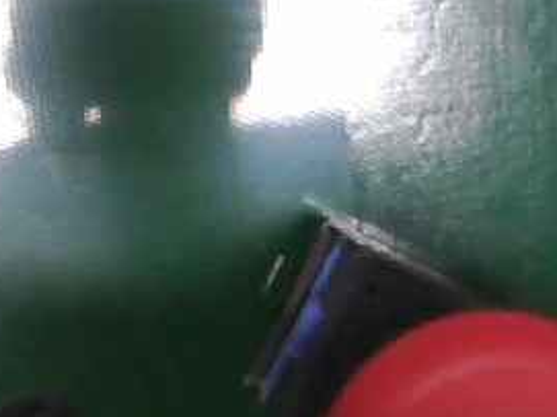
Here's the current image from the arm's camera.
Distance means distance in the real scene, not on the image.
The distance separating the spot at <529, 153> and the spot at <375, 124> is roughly 2.9 cm.
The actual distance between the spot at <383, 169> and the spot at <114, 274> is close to 4.9 cm.
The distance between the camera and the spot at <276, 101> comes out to 17.3 cm.
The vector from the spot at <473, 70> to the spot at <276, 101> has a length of 3.5 cm.
